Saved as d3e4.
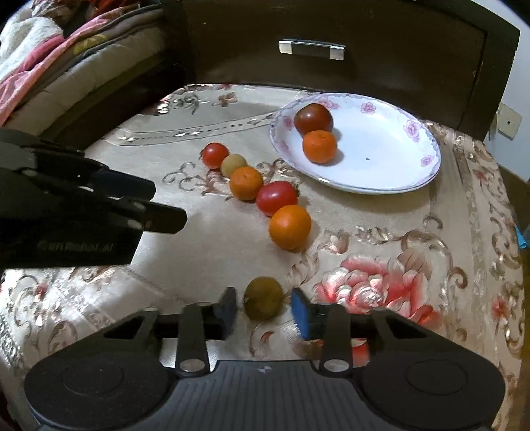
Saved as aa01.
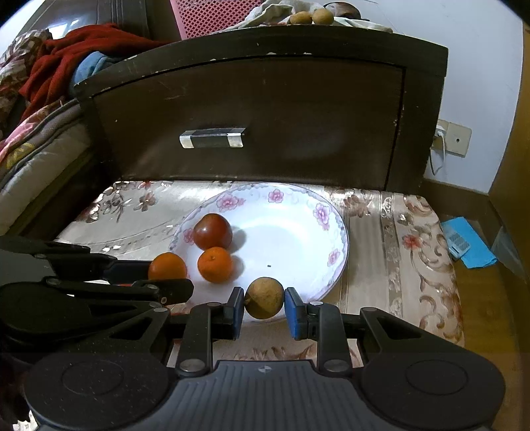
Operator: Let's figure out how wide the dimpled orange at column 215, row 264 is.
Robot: 1.4 in
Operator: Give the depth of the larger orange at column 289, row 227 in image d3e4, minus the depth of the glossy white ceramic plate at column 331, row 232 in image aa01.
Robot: -2.7 in
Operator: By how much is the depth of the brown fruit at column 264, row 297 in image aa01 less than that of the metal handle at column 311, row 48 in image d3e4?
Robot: 4.6 in
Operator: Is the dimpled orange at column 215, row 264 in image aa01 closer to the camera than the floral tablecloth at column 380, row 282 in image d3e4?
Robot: No
